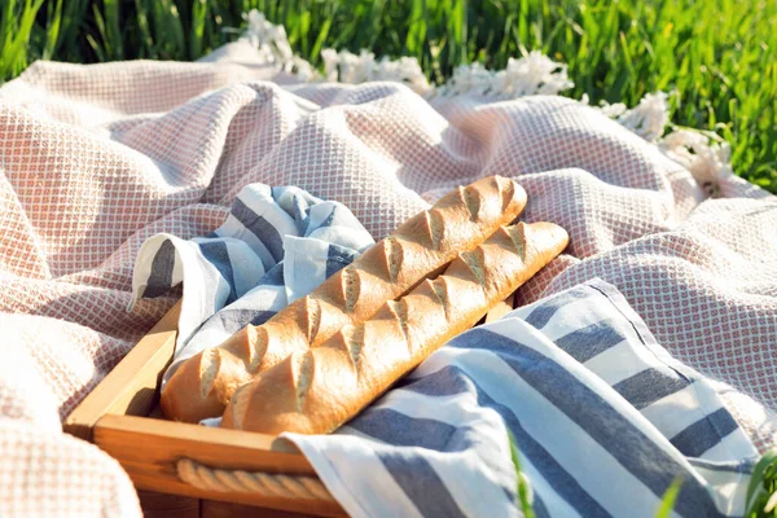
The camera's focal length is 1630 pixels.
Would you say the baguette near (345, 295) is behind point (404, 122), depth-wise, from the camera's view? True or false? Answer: false
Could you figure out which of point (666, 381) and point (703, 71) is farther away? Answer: point (703, 71)
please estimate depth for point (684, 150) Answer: 217 cm
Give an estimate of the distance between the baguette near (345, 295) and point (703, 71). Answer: 98 cm
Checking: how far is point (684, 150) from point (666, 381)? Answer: 69 cm
